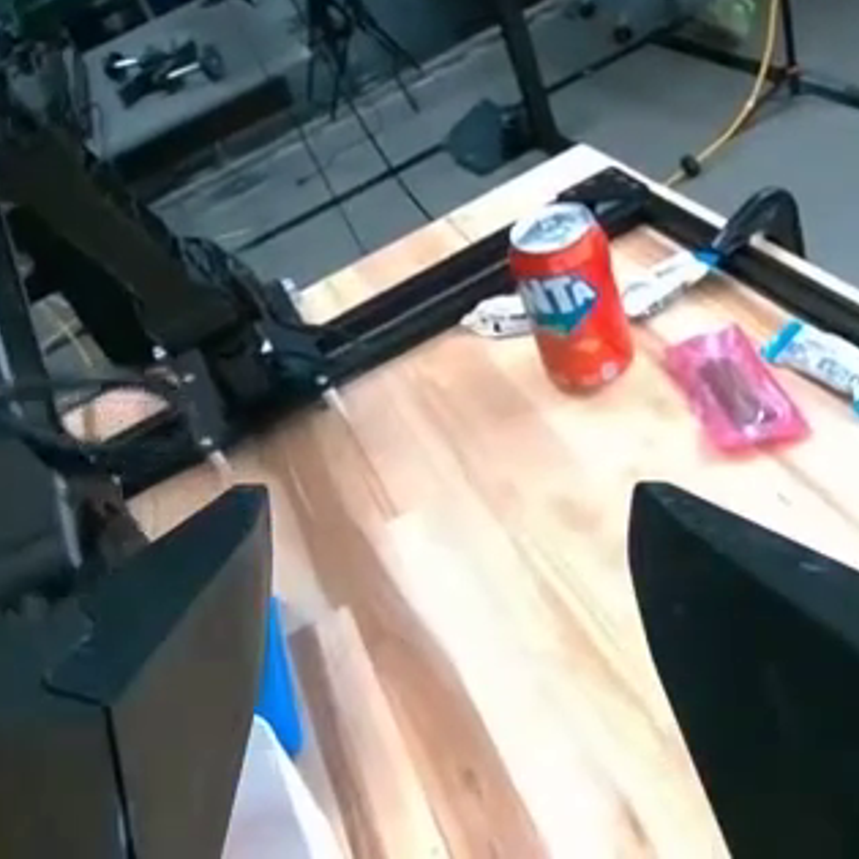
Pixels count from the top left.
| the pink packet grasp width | 0.055 meters |
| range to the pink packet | 0.560 meters |
